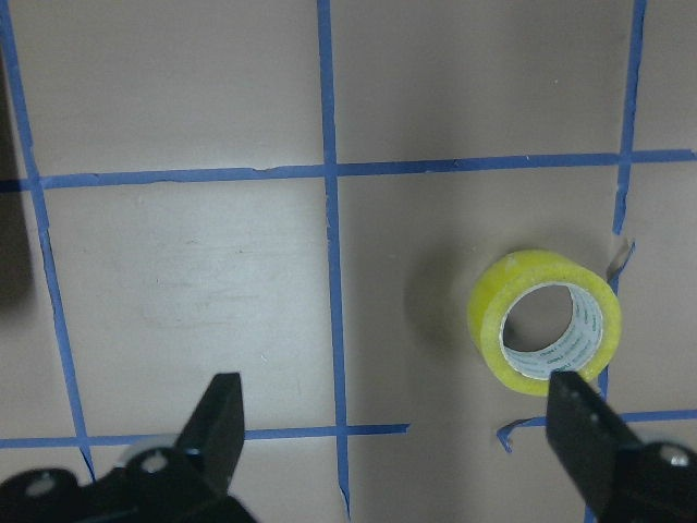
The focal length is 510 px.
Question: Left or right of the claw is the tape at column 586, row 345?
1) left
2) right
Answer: 2

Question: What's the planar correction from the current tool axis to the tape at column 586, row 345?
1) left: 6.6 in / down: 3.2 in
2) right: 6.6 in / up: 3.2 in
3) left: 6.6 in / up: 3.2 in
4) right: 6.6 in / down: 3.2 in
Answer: 4

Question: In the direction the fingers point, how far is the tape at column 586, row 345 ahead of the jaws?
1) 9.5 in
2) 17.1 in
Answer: 1

